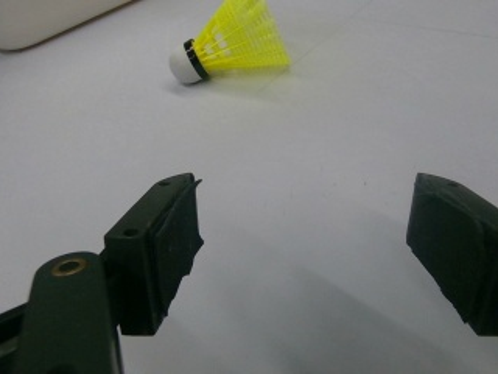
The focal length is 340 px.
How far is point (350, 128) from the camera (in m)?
0.19
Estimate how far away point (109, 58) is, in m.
0.30
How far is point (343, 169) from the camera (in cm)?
16.9
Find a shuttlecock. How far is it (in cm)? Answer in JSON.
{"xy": [229, 42], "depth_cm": 22.4}
